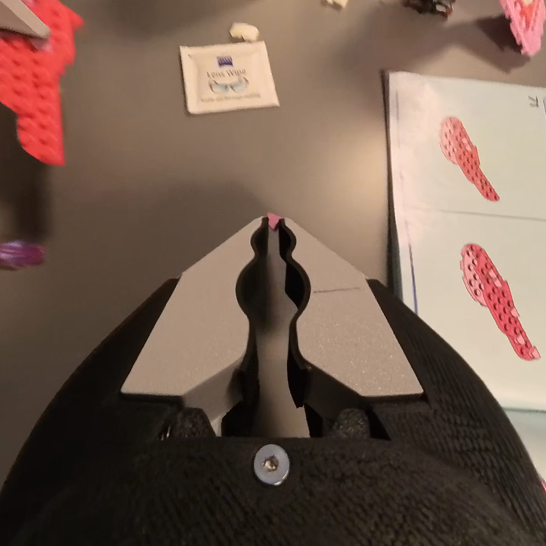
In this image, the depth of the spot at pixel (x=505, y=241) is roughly 168 millimetres.
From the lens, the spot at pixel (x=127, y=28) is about 194 millimetres away.
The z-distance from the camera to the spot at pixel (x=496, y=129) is 187 millimetres.
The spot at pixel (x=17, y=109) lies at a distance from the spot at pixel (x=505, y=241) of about 247 millimetres.
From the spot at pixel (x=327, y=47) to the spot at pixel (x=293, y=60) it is 26 millimetres.
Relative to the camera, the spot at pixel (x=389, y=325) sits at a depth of 82 millimetres.
